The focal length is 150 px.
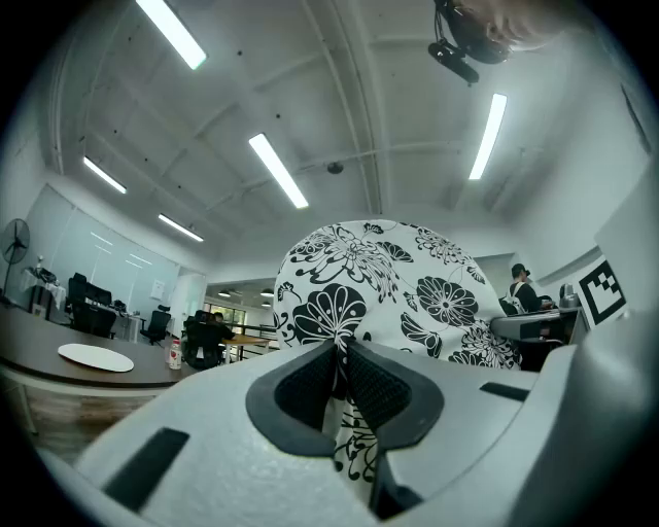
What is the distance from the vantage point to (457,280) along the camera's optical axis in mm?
190

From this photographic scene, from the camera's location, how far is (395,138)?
1.641 meters

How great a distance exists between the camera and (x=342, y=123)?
1.605 meters

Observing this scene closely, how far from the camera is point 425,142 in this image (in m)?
1.534

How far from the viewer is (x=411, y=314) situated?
0.509 feet

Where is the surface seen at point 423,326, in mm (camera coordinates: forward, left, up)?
(150, -99, -71)

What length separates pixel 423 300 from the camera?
0.174m

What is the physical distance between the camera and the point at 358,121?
5.174 feet

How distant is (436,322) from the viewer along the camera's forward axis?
0.155m

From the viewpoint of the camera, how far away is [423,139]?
1.532 m
